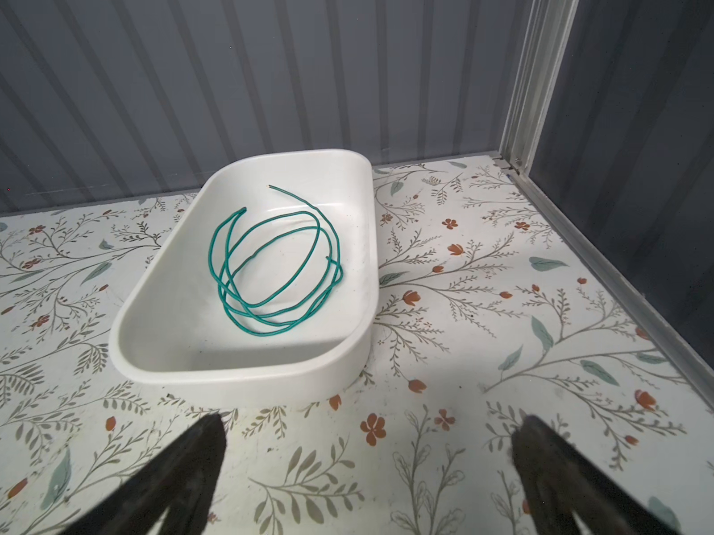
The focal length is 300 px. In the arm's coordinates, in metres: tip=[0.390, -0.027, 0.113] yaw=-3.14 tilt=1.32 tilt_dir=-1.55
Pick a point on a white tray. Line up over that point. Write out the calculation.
White tray: pixel (176, 342)
Going straight down, the gripper lands at: (377, 514)
Error right in the image ≈ -0.144 m
Error up in the image ≈ 0.092 m
Image right, in the arm's axes = (cos(yaw), sin(yaw)) = (cos(-3.14), sin(-3.14)) = (-1.000, -0.002)
Image up, in the arm's axes = (-sin(yaw), cos(yaw)) = (0.002, -1.000)
Move = error right * image right + error up * image up = -0.144 * (-1.000, -0.002) + 0.092 * (0.002, -1.000) = (0.144, -0.092) m
Target = tip + move = (0.390, -0.027) + (0.144, -0.092) = (0.534, -0.119) m
Distance to move = sqrt(0.144^2 + (-0.092)^2) = 0.171 m
Already lined up (within 0.02 m)? 0.171 >= 0.02, so no
